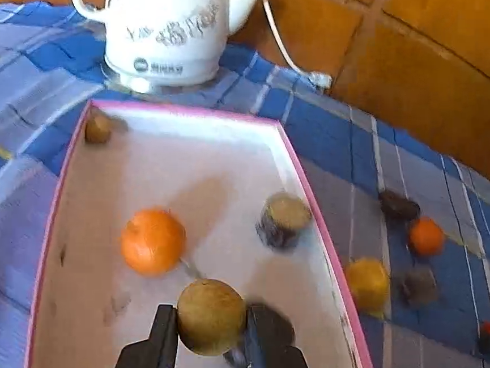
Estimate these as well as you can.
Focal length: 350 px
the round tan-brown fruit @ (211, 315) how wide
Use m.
0.022 m

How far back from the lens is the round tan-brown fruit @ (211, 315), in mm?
109 mm

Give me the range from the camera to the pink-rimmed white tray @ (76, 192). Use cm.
25.6 cm

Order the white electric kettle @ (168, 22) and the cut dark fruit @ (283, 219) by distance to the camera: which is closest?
The cut dark fruit

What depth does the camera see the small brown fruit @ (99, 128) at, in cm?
28.9 cm

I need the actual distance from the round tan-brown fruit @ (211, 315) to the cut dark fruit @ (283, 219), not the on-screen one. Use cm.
15.5 cm

